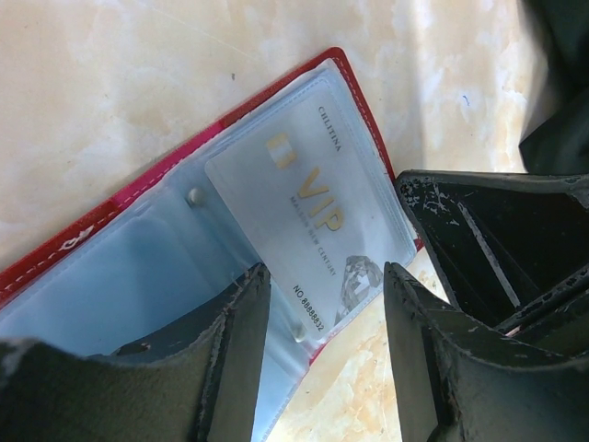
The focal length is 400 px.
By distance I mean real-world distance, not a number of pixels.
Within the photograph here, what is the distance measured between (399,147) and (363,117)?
2.7cm

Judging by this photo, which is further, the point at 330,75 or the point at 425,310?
the point at 330,75

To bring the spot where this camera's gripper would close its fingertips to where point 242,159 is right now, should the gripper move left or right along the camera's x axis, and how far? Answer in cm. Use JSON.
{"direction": "left", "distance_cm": 3.0}

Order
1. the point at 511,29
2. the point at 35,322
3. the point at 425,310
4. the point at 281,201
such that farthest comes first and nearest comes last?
the point at 511,29 → the point at 281,201 → the point at 35,322 → the point at 425,310

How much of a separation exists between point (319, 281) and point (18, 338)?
10.2 cm

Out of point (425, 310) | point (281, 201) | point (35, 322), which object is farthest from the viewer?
point (281, 201)

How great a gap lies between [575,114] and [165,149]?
0.228m

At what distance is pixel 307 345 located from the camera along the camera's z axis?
172 millimetres

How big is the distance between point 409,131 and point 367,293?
0.080 meters

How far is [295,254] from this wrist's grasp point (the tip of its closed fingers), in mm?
16

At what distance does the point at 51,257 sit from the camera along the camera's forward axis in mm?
121

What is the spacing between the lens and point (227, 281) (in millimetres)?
148

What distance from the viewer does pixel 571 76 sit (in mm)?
237

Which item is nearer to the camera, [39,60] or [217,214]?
[39,60]

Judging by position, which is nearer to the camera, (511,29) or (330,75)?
(330,75)

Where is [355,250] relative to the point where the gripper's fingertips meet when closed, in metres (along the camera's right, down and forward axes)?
(0.015, -0.007, 0.025)

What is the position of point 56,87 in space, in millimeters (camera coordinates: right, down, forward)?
(-66, -37, 116)

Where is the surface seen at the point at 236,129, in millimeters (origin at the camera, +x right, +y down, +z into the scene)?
(-20, -32, 143)

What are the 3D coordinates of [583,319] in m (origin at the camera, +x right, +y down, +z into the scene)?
(0.079, 0.027, 0.102)

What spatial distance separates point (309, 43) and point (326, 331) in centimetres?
11.9

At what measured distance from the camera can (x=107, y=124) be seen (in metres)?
0.124

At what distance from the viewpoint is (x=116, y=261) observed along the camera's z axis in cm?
12.9

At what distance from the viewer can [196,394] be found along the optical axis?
2.63 inches

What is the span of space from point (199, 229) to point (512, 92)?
0.651 feet

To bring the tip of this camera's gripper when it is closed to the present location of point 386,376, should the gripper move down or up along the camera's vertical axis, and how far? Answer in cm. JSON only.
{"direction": "down", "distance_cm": 6.3}

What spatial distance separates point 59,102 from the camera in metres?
0.117

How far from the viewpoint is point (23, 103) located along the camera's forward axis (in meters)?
0.113
